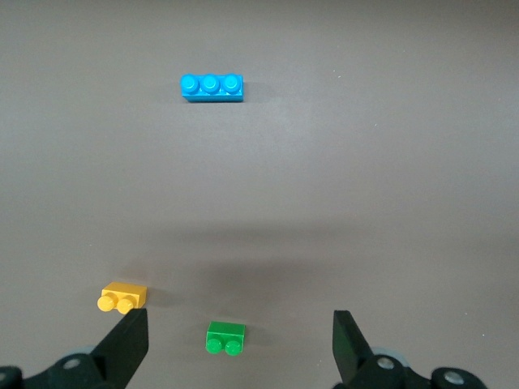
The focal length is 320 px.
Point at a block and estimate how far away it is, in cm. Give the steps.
Position in the image: (124, 297)
Opposite edges: (101, 295), (145, 301)
Size in pixels = sqrt((145 - 101)**2 + (301 - 295)**2) = 44 px
Physical size ~ 7.1 cm
Depth = focal length * physical size / size in pixels = 320 * 7.1 / 44 = 51.6 cm
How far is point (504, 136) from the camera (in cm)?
53.4
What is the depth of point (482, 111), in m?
0.529
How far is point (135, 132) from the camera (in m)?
0.529
